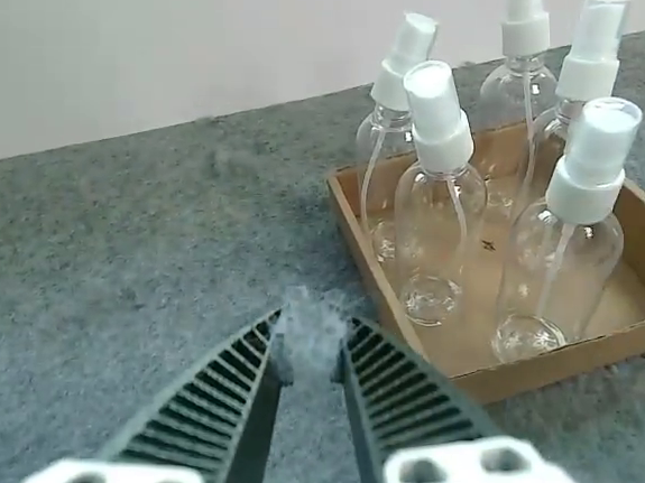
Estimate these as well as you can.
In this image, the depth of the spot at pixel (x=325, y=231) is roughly 340 mm.
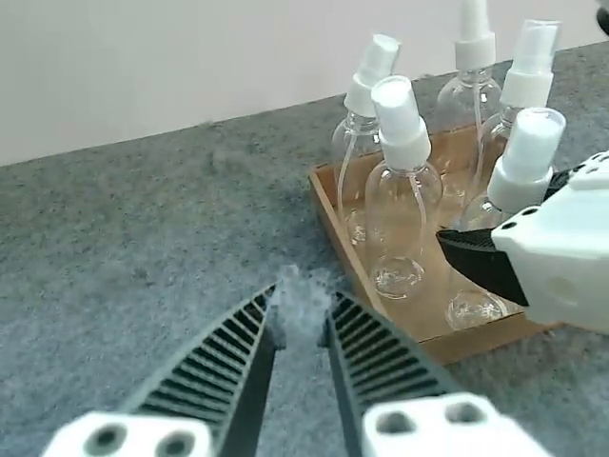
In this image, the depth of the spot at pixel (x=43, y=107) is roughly 418 mm.
